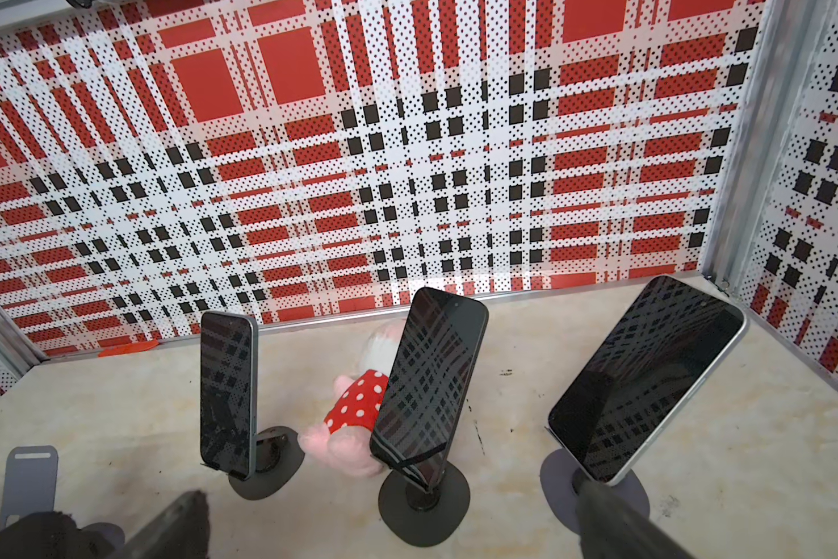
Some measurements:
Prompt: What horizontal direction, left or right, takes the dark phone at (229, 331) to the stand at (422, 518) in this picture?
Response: right

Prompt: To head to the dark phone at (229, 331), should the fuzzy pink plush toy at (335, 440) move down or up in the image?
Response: up

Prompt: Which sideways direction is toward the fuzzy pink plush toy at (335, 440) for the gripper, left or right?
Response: left

